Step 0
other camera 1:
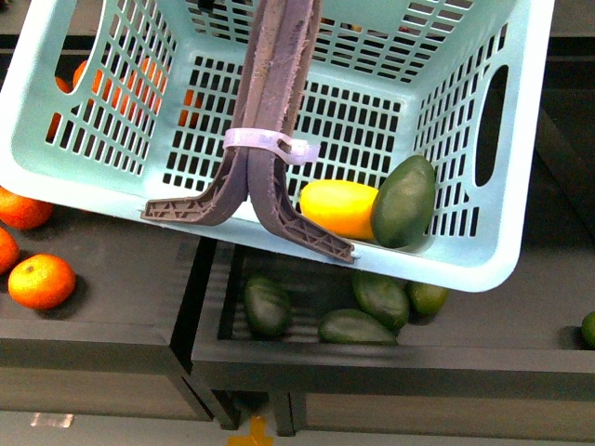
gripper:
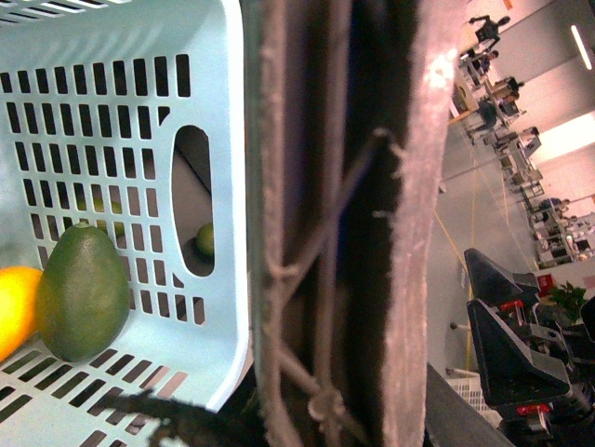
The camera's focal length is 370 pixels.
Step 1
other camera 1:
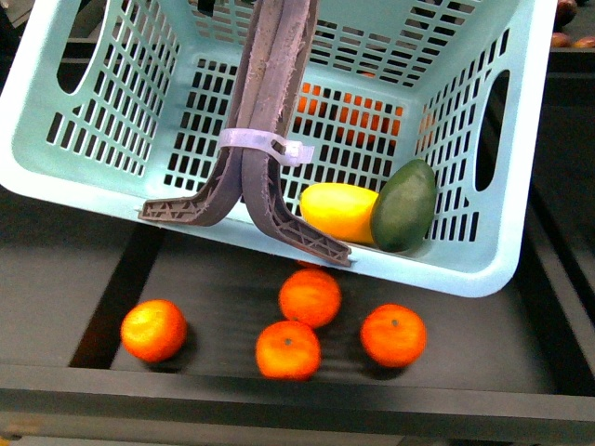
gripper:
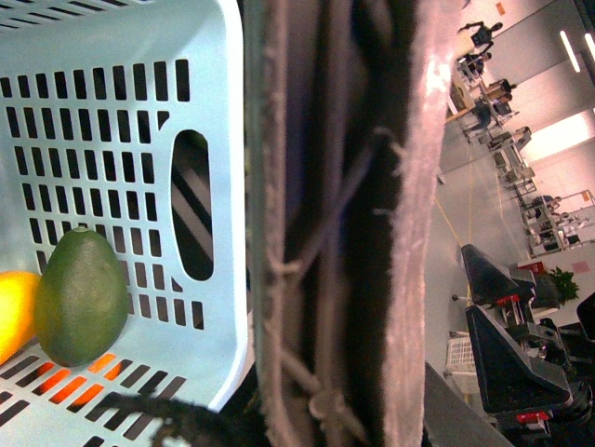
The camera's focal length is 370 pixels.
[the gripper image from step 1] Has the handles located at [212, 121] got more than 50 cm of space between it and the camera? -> no
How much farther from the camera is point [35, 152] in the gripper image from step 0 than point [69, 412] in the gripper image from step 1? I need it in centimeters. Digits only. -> 4.1
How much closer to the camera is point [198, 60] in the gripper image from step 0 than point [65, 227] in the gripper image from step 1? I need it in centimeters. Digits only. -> 7.1
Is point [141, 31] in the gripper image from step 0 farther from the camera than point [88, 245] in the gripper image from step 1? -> no
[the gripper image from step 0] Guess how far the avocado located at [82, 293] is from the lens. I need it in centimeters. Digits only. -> 25.7
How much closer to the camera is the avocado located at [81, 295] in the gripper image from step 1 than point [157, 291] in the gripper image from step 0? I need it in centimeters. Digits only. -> 3.9
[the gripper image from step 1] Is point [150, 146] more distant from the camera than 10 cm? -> yes
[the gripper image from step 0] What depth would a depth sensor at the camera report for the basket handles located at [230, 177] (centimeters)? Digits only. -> 23.8
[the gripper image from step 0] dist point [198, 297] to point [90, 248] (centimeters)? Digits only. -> 8.5
